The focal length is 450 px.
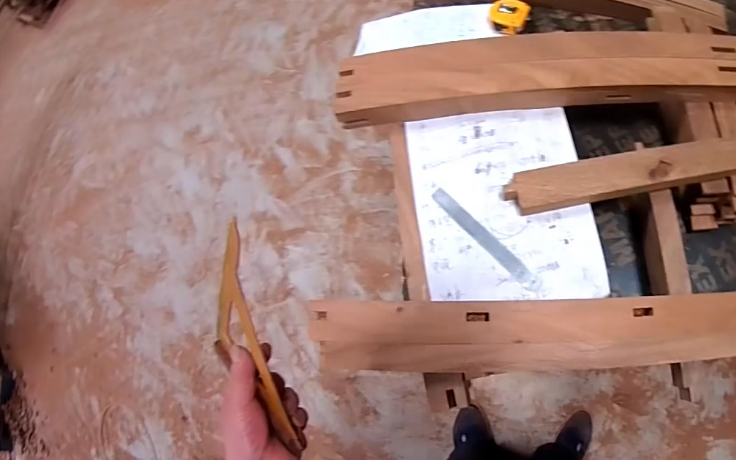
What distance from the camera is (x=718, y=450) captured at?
2.934 feet

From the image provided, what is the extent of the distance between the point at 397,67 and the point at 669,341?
1.542 feet

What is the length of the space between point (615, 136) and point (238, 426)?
621mm

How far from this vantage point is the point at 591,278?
0.467 m

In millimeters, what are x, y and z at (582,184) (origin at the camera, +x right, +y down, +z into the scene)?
(243, -54, 472)

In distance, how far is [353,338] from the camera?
48.3 centimetres

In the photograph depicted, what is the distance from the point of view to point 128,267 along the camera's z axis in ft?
5.606

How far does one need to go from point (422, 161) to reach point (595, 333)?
0.298 m

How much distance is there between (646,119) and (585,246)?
278mm

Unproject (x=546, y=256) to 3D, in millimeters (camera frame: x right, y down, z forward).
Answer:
(204, 31, 486)

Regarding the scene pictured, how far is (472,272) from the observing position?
51.1cm

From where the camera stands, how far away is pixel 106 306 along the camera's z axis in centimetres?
174.4

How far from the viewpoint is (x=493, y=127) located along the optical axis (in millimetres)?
551

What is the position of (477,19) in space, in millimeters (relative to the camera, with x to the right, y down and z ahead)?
(169, -368, 708)

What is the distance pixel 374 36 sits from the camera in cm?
76.1

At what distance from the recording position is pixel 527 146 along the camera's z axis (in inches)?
21.03
